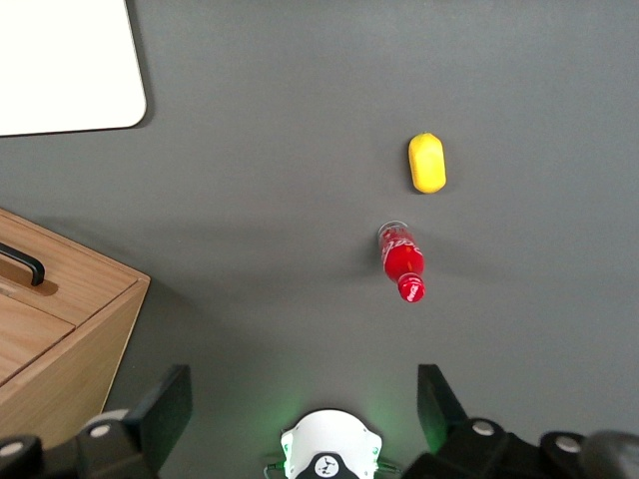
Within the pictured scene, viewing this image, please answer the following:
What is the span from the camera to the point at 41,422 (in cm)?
46.5

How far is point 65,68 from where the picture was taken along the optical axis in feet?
1.743

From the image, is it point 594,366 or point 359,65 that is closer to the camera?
point 359,65

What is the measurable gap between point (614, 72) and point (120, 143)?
0.693 meters

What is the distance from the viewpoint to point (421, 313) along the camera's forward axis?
0.634m

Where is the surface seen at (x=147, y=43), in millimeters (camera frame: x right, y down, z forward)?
(-241, -268, 518)

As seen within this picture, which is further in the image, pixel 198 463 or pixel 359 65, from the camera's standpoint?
pixel 198 463

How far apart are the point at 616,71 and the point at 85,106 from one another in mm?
731

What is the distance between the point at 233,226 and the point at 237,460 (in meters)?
0.487

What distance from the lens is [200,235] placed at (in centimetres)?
60.6

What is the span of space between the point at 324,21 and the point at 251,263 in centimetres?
36.5

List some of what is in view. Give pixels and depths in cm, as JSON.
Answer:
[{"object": "bottle", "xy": [402, 258], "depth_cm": 46.3}]

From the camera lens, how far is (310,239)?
600mm

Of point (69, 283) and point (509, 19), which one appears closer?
point (509, 19)

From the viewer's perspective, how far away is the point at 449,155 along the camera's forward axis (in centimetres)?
55.0

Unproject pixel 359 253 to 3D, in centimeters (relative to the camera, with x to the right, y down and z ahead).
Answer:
(5.6, 2.2, 60.5)

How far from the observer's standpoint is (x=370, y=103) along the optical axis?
1.744ft

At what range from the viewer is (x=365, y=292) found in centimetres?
62.6
